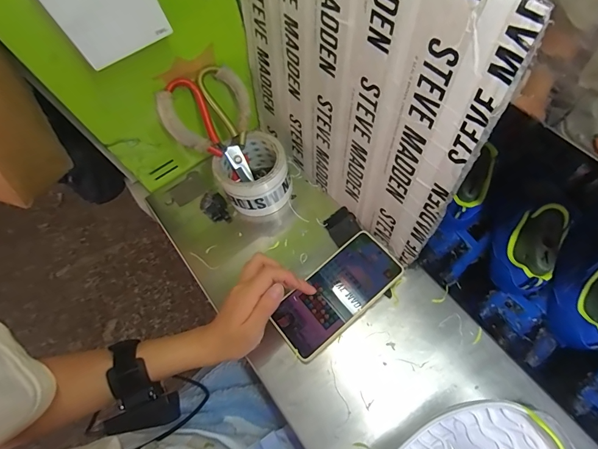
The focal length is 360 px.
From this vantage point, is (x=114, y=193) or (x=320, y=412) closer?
(x=320, y=412)

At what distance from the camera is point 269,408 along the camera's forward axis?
20.69 inches

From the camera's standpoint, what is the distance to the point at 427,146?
0.998 feet

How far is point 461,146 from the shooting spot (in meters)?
0.28

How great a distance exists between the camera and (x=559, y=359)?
63.7 cm

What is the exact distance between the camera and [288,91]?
0.46 metres

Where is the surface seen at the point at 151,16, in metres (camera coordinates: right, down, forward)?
(-0.139, -0.198, 0.355)

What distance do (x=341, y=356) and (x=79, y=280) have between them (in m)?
1.28

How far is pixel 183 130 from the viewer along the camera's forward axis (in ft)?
1.55

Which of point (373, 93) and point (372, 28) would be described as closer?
point (372, 28)

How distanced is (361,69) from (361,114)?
48mm

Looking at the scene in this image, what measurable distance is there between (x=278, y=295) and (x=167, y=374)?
0.15 meters

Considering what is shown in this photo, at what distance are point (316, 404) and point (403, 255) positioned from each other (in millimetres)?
202

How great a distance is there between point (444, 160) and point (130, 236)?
1427 millimetres

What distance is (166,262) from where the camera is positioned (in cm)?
137.4

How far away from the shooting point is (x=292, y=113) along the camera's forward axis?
483mm

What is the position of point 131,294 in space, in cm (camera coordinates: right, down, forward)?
(-58.8, 24.8, 133.4)

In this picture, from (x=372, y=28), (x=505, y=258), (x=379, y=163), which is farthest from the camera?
(x=505, y=258)

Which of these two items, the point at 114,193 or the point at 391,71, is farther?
the point at 114,193

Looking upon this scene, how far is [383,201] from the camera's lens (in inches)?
16.29

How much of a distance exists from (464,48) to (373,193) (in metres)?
0.21

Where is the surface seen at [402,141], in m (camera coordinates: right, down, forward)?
(0.098, -0.078, 0.327)

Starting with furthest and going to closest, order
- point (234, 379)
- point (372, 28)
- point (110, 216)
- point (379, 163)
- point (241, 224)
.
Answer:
point (110, 216) → point (241, 224) → point (234, 379) → point (379, 163) → point (372, 28)
